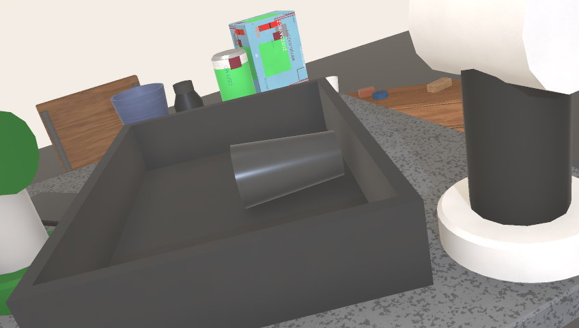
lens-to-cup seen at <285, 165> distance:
0.51 m
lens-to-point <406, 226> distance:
0.35 m
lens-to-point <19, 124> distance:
0.45 m
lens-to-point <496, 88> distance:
0.32 m
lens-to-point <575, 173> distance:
0.47 m
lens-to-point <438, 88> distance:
2.03 m
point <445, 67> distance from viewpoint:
0.36 m
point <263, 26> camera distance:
0.73 m
